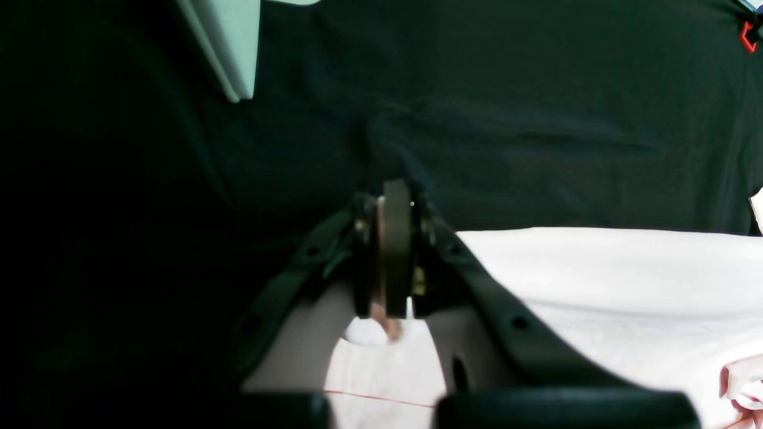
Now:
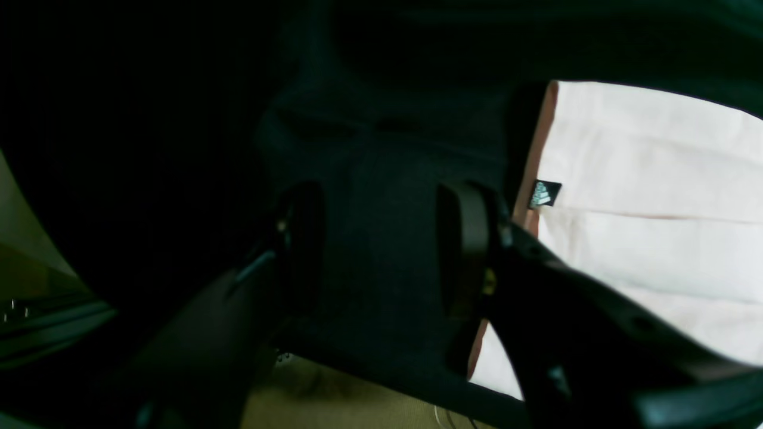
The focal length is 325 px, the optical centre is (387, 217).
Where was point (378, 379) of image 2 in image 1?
out of view
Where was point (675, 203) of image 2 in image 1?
[433, 388]
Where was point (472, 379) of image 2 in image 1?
out of view
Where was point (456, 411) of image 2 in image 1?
out of view
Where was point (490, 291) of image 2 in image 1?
on the gripper
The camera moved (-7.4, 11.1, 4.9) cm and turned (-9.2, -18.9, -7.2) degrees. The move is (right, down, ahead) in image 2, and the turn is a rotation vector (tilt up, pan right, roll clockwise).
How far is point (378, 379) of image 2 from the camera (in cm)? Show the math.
Same point in image 1: out of view, so can't triangulate
Depth by eye ≈ 24.0 cm
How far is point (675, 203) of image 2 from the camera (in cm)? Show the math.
Same point in image 1: (433, 388)
Lens distortion: small
Without the rotation = (433, 388) rotated by (9.2, 18.9, 7.2) degrees = (524, 349)
Shift in x = 524 - 675 = -151 px
Pixels from centre = 524 - 387 = 137 px
Depth = (focal length × move right - pixels from centre × move ahead) / shift = (325 × (-7.4) - 137 × 4.9) / (-151) = (-2405 - 671.3) / (-151) = -3076.3 / (-151) = 20.4 cm
